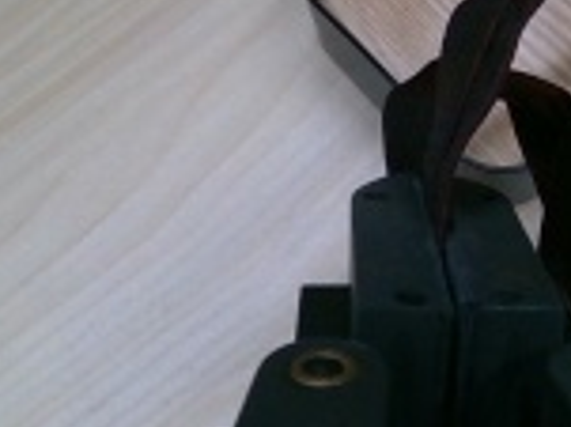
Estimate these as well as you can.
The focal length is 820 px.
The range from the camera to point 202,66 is 27.6 cm.
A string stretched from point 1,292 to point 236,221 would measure 7.5 cm.
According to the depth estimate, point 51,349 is 25.1 cm from the camera.
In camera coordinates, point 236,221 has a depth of 25.4 cm.
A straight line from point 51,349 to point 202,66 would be 10.2 cm long.
